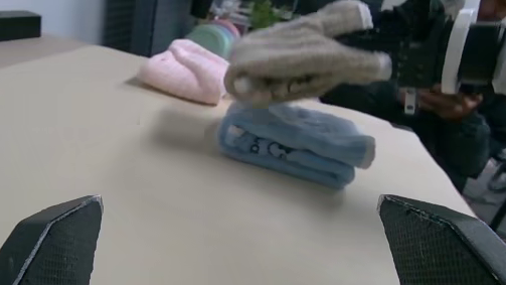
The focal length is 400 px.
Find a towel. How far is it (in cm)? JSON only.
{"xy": [309, 51], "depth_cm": 32.1}
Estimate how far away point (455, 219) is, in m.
0.074
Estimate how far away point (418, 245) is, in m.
0.082
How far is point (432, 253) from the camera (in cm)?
7.7
